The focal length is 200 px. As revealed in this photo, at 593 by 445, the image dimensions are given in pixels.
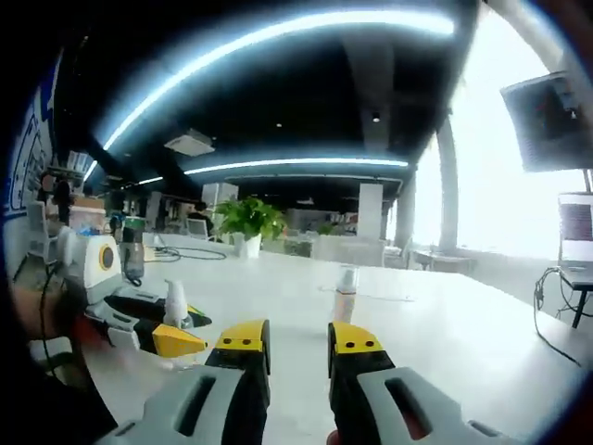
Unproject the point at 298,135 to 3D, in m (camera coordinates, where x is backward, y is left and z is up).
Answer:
(-3.269, 0.106, 1.679)

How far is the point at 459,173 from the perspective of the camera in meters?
1.725

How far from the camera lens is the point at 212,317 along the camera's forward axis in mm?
298

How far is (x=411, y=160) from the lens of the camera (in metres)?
3.560

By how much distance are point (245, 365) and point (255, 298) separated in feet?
1.317

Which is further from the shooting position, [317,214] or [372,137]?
[317,214]

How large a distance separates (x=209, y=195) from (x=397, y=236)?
17.228 feet

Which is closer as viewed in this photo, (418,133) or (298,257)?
(298,257)

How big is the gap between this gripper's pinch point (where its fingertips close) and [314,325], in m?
0.233

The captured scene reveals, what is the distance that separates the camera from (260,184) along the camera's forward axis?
5.361m

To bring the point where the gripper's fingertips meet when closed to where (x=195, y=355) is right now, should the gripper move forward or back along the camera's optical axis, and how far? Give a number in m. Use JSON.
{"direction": "forward", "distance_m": 0.055}

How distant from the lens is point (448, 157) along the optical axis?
77.40 inches

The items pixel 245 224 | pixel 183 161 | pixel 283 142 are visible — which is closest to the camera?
pixel 245 224

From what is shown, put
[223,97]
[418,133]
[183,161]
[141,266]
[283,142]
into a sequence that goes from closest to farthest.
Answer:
[141,266] → [223,97] → [418,133] → [283,142] → [183,161]

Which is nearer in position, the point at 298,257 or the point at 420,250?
the point at 298,257

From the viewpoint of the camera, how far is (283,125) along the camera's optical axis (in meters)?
2.989

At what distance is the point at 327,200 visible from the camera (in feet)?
17.663

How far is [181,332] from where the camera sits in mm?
132

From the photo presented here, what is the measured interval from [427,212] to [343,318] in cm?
329.0

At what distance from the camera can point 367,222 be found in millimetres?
5122

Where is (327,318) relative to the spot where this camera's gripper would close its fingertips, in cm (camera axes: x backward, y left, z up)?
(-23.7, -3.5, -12.4)

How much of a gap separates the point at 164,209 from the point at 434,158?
6.247 m

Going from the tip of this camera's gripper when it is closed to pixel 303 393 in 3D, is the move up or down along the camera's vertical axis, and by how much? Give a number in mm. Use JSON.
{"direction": "down", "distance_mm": 117}

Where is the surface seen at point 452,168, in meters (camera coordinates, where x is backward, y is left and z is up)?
(-1.879, -1.865, 0.766)

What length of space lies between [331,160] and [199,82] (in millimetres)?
2931

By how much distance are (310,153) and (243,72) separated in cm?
226.0

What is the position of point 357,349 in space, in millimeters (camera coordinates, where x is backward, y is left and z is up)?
(-72, -23, -52)
